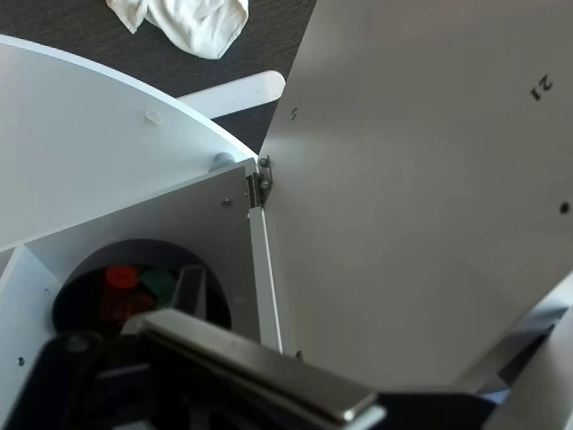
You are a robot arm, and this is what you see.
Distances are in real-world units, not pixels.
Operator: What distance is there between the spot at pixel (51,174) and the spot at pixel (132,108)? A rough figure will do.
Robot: 12 centimeters
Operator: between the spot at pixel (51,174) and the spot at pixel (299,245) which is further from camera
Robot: the spot at pixel (51,174)
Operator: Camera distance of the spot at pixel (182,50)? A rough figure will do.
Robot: 115 centimeters
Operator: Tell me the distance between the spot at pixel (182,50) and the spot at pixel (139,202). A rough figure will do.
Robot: 84 centimeters
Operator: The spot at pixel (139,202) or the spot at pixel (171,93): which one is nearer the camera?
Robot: the spot at pixel (139,202)
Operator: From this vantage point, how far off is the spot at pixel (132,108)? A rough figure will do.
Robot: 45 centimeters
